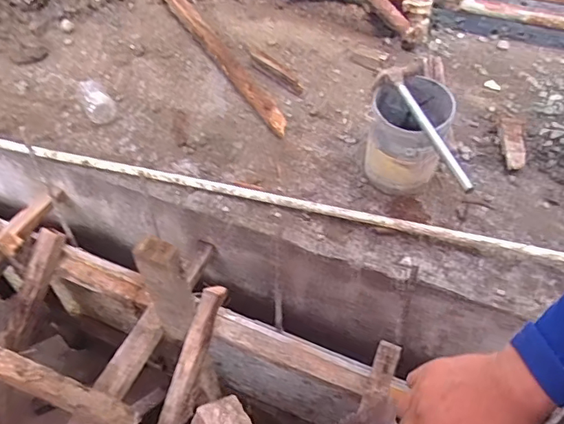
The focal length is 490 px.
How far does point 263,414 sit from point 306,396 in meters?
0.22

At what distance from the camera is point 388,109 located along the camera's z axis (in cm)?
114.2

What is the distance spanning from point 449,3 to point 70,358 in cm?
155.8

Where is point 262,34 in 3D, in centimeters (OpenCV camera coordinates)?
(-6.2, -55.9, 155.0)

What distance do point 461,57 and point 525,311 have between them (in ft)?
2.81

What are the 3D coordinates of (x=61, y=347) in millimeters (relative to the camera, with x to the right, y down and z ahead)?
(-663, 406, 1482)

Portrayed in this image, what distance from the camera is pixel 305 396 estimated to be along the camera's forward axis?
1.21 m

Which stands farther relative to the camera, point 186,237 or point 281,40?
point 281,40

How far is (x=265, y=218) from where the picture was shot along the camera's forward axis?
1108 mm

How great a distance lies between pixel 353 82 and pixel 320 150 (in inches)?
11.58

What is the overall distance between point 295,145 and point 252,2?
2.169 ft

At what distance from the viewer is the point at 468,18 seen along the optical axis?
158.7 centimetres

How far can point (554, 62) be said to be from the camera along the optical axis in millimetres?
1470

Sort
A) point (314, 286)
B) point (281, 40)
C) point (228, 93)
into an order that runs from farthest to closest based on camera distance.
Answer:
point (281, 40) → point (228, 93) → point (314, 286)

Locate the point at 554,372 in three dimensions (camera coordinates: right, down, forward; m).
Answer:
(0.229, 0.135, 0.414)

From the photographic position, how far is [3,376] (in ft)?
3.03

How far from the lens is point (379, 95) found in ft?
3.67

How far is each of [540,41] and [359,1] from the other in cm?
57.8

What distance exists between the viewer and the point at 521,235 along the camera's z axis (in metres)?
1.07

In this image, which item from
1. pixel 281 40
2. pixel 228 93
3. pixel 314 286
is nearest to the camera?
pixel 314 286

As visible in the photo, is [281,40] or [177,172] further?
[281,40]

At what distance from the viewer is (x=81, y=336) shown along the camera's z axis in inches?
56.92

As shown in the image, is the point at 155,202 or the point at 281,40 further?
the point at 281,40
